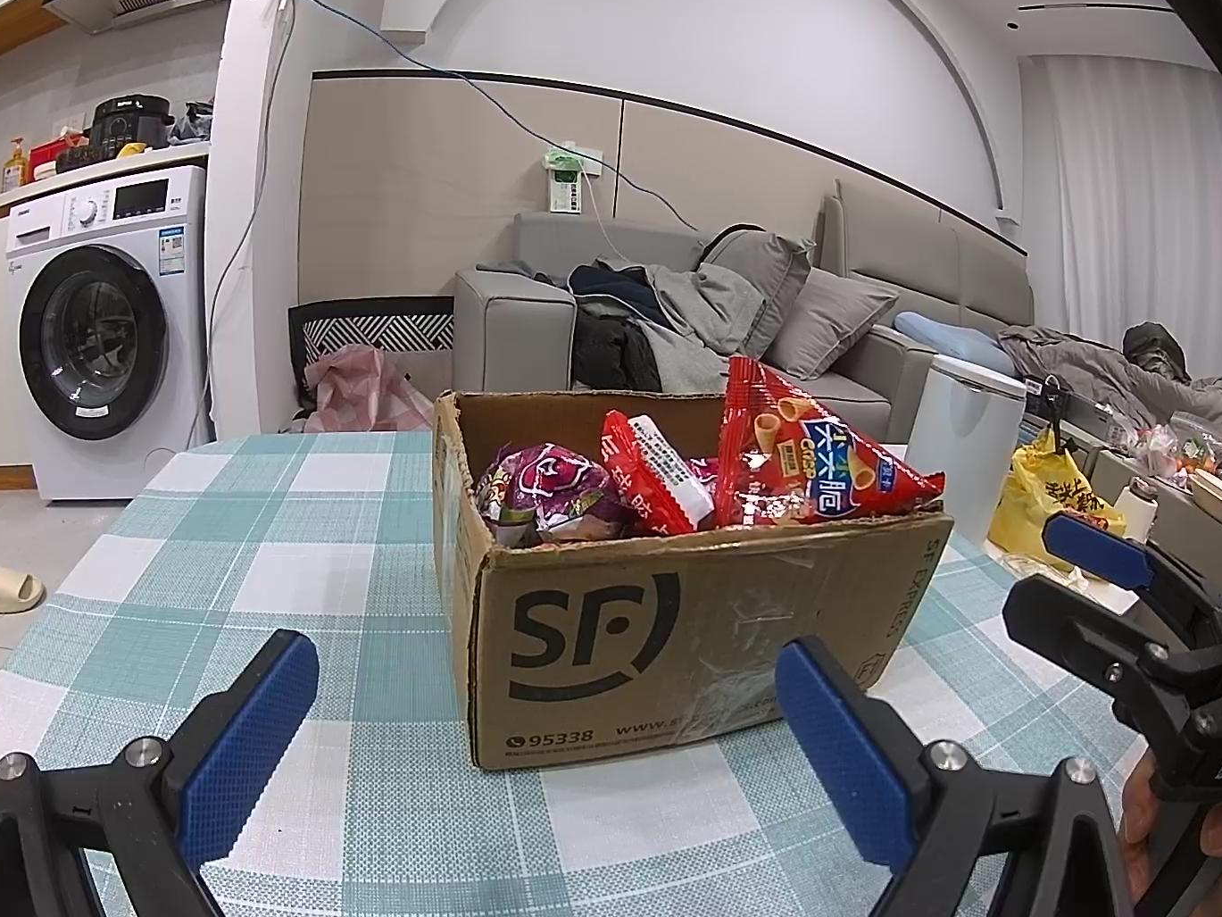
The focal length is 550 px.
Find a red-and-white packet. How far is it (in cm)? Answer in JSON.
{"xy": [652, 475], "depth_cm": 21.0}
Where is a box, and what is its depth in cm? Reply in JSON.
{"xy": [637, 644], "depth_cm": 17.3}
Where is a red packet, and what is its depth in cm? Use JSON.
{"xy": [791, 462], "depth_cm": 20.2}
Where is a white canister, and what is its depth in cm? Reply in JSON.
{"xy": [969, 414], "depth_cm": 48.4}
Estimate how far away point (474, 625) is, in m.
0.161
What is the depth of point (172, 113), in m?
1.219
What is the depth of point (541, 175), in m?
1.665
